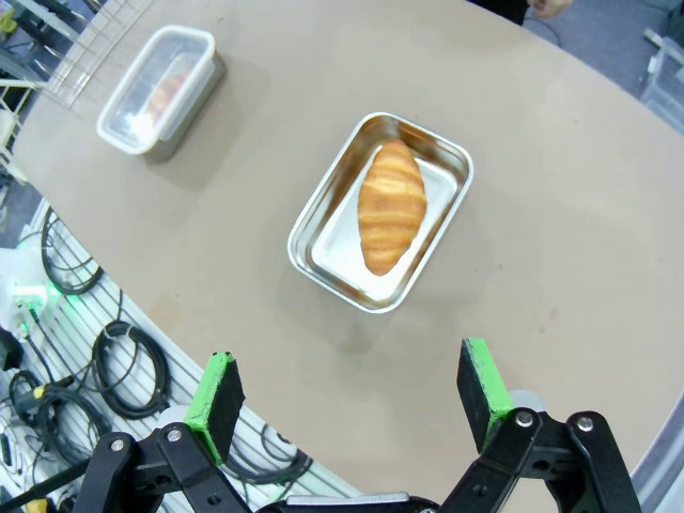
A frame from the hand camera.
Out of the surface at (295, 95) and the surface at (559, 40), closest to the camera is the surface at (295, 95).
